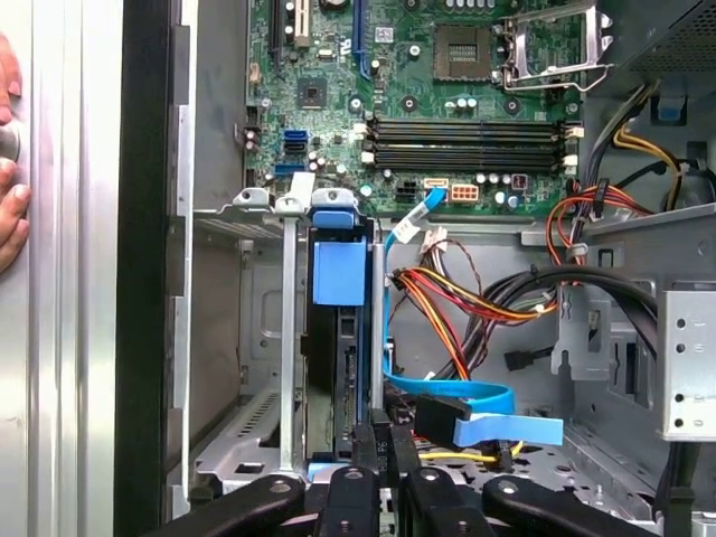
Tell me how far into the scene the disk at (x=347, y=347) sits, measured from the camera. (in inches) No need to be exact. 7 inches
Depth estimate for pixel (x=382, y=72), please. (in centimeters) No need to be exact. 33 centimeters
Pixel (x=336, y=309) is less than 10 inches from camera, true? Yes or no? Yes
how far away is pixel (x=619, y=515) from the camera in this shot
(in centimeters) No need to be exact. 20 centimeters
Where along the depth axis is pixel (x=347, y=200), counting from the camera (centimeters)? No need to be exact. 18 centimeters
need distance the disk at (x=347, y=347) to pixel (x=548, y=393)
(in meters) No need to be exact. 0.22 meters
